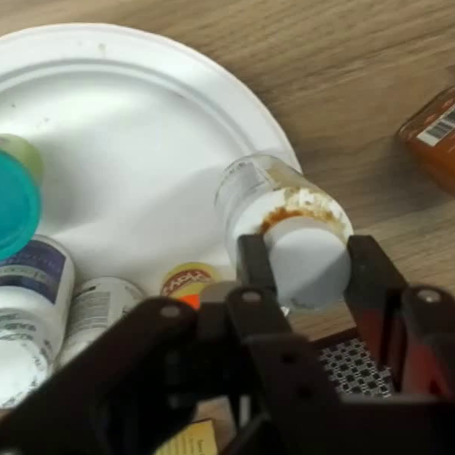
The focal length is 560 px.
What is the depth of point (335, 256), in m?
0.164
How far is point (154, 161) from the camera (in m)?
0.291
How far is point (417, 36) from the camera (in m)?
0.284
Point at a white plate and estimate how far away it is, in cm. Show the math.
Pixel: (138, 117)
Opposite edges: (20, 31), (104, 274)
Span in pixels = sqrt((104 - 20)^2 + (274 - 31)^2) = 257 px
Actual span ≈ 13.5 cm
Depth = focal length * actual span / span in pixels = 560 * 13.5 / 257 = 29.4 cm
